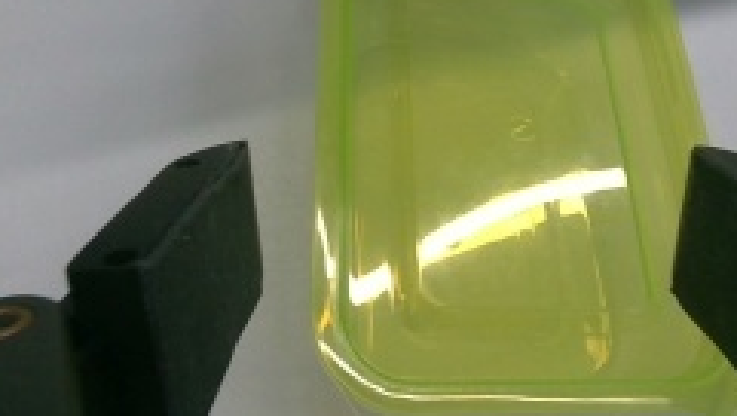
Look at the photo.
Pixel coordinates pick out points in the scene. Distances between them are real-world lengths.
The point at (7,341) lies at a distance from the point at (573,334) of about 16.8cm.
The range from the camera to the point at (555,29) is 25.6cm.
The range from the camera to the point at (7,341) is 7.1cm.
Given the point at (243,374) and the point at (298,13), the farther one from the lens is the point at (298,13).
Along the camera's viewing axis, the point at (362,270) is 20.4cm out.
